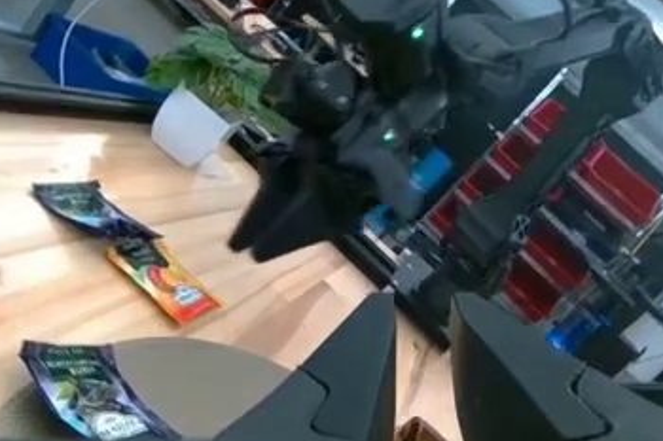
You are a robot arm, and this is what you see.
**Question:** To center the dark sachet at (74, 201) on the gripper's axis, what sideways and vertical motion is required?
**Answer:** Left 220mm / down 82mm

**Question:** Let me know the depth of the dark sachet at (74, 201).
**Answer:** Around 434mm

